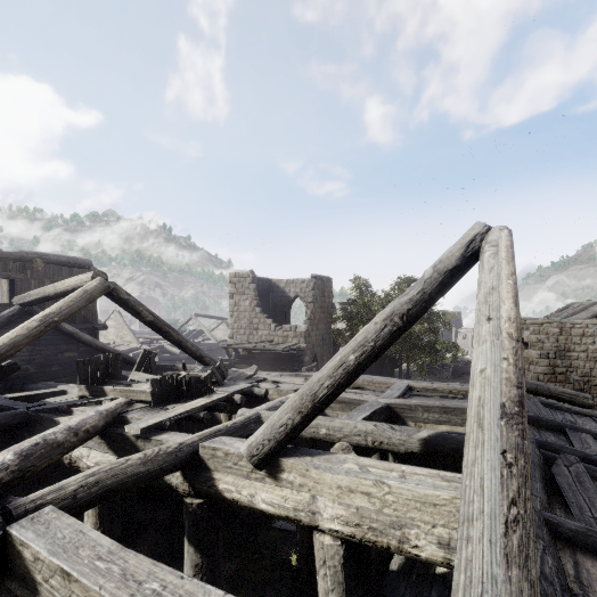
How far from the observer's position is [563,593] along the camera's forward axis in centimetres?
224

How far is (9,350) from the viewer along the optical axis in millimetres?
7832

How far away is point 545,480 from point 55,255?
709 inches

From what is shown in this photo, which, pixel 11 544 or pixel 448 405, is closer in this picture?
pixel 11 544

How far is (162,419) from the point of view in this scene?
21.1 feet

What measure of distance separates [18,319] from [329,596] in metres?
12.7

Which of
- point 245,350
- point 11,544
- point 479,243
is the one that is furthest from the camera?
point 245,350

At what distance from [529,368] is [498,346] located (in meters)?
22.6

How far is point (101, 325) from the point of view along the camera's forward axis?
17.4 meters

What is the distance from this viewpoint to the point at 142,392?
7661 mm

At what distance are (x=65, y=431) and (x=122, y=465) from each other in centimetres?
132

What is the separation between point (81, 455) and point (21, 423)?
208 centimetres

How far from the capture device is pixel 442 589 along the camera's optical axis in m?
6.10

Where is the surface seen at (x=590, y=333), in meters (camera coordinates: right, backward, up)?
(15.02, -17.70, -1.84)

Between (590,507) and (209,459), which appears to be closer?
(590,507)

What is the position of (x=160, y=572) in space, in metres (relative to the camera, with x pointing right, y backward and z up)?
(-1.07, -2.81, -2.15)

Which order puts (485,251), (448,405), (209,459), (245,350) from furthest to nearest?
(245,350)
(448,405)
(209,459)
(485,251)

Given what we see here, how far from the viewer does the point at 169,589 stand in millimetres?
2630

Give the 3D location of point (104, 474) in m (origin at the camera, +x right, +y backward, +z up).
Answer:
(-2.31, -4.41, -2.13)

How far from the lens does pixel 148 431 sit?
6410 millimetres

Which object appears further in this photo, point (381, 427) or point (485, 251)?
point (381, 427)

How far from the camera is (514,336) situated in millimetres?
3273

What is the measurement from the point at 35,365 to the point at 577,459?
1472 centimetres
